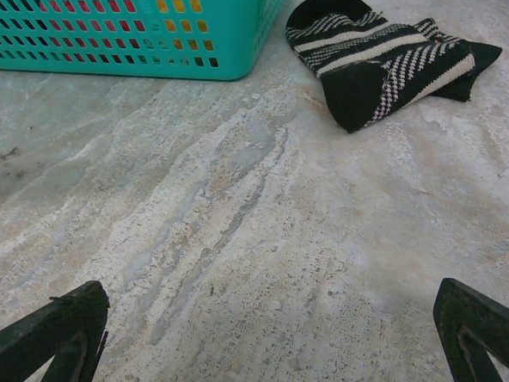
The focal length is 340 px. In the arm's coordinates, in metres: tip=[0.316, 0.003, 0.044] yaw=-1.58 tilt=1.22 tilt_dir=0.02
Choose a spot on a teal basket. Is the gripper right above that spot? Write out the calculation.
Teal basket: pixel (198, 24)
Going straight down, the gripper lands at: (278, 341)
Gap right in the picture ~ -0.042 m
Gap up in the picture ~ 0.164 m
Picture right, in the arm's axes = (cos(yaw), sin(yaw)) = (cos(-1.58), sin(-1.58)) = (-0.009, -1.000)
Picture up, in the arm's axes = (-sin(yaw), cos(yaw)) = (1.000, -0.009)
Move = gap right * picture right + gap up * picture up = -0.042 * (-0.009, -1.000) + 0.164 * (1.000, -0.009) = (0.164, 0.041) m
Target = tip + move = (0.316, 0.003) + (0.164, 0.041) = (0.480, 0.044) m
Length of the move = sqrt(0.164**2 + 0.041**2) = 0.169 m
Lined up (within 0.02 m)? 0.169 >= 0.02, so no
